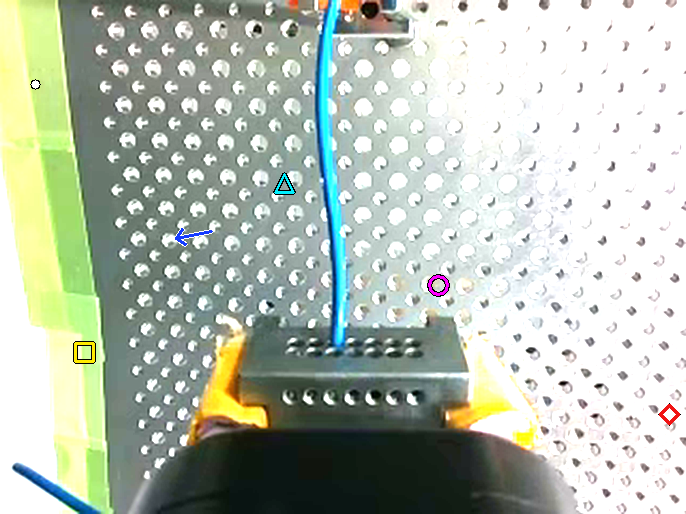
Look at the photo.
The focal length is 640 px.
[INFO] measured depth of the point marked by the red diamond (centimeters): 37.6
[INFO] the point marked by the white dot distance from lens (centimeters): 38.4
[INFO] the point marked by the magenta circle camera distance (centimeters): 37.7
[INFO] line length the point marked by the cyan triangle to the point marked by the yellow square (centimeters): 18.3
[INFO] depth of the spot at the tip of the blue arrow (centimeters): 39.6
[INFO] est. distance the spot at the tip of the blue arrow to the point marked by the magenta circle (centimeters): 16.1
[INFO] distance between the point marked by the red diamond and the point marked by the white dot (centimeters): 41.9
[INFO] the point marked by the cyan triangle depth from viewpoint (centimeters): 37.5
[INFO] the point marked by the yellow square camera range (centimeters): 43.1
